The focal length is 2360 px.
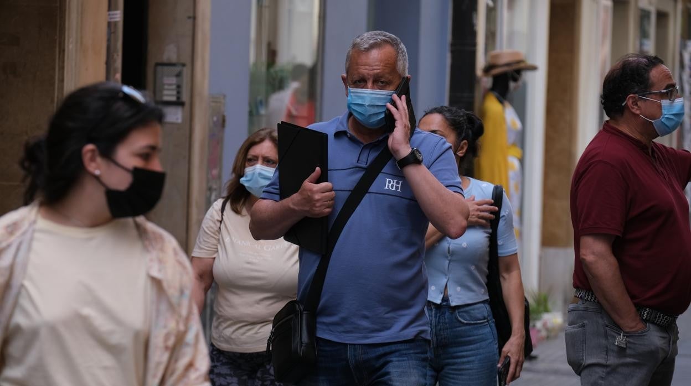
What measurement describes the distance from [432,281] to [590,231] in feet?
4.61

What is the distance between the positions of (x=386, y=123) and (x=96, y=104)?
2.58 metres

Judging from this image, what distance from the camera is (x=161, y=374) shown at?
19.9 ft

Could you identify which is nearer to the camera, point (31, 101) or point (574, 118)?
point (31, 101)

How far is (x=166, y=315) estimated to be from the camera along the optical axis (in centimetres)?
610

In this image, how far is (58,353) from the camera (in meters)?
5.80

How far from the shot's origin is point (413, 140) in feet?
28.0

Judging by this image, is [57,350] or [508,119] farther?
[508,119]

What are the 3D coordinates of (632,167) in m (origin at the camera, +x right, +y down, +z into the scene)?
(1.12, -0.10, 9.27)

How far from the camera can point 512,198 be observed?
76.5 ft

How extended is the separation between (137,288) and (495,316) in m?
4.82

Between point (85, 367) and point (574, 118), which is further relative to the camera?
point (574, 118)

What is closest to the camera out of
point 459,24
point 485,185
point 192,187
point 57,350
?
point 57,350

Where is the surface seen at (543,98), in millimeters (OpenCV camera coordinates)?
(2290, -1092, 27328)

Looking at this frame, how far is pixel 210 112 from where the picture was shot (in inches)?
592

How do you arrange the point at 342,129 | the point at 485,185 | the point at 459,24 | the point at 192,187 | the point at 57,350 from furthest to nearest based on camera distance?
1. the point at 459,24
2. the point at 192,187
3. the point at 485,185
4. the point at 342,129
5. the point at 57,350

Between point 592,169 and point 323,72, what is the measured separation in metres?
9.90

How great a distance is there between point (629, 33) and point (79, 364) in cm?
3091

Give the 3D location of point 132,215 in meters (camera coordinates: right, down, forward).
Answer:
(-0.54, 0.06, 5.96)

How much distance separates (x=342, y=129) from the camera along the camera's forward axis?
8.57 metres

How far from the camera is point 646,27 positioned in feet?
129

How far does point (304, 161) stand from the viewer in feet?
27.5

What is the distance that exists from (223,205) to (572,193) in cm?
188
